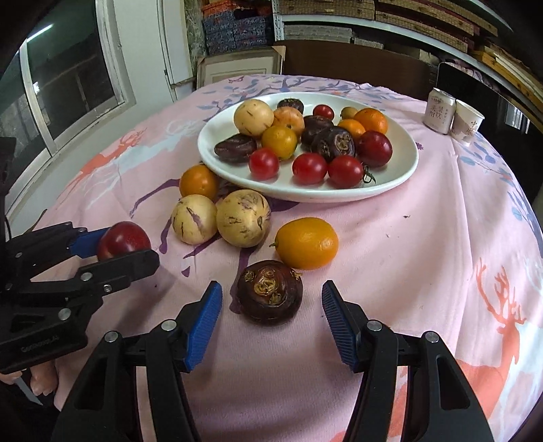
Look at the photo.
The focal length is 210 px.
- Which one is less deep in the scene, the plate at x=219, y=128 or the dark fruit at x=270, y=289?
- the dark fruit
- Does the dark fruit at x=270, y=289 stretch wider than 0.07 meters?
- no
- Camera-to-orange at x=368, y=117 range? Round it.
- approximately 0.21 meters
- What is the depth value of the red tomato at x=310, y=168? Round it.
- approximately 0.17 meters
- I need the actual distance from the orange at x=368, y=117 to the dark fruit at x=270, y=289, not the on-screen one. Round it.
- approximately 0.23 meters
